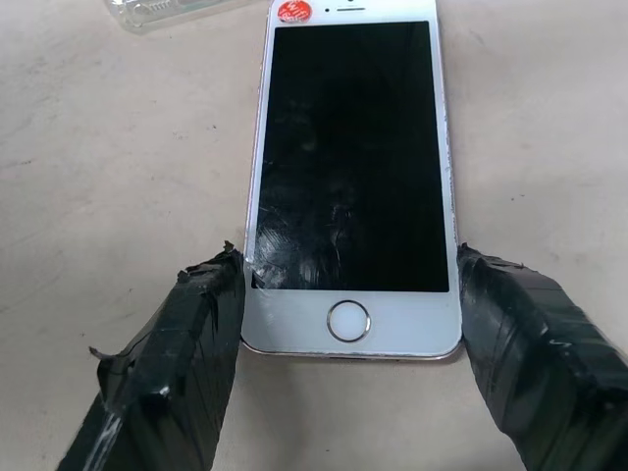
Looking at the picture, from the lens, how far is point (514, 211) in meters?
0.111

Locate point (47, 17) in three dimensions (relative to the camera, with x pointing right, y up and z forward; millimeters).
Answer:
(-103, 86, 151)

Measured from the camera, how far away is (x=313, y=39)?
0.410 ft

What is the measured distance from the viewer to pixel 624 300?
0.329 ft

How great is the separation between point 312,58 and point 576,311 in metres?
0.100

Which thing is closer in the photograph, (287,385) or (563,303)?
(563,303)

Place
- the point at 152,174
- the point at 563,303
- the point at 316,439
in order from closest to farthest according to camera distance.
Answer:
the point at 563,303
the point at 316,439
the point at 152,174

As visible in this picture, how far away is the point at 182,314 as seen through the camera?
2.64 inches

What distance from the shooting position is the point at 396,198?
0.104 m

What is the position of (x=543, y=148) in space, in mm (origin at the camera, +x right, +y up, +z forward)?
(71, 26, 116)

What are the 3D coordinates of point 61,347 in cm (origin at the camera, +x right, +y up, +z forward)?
(-6.9, -3.2, 10.7)

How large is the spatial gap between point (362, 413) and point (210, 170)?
8.3 centimetres

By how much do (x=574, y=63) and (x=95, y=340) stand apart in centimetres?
17.1

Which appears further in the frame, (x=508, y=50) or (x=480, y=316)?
(x=508, y=50)

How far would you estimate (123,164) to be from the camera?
126mm

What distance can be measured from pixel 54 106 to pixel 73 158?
25mm

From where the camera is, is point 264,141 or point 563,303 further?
point 264,141

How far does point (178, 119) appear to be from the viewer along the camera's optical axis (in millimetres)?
130

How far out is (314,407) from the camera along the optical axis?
9.7 centimetres

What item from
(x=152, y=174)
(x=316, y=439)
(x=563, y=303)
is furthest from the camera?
(x=152, y=174)

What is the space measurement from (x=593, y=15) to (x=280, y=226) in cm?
13.0

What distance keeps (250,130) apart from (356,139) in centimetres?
3.7

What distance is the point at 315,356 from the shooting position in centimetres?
9.2
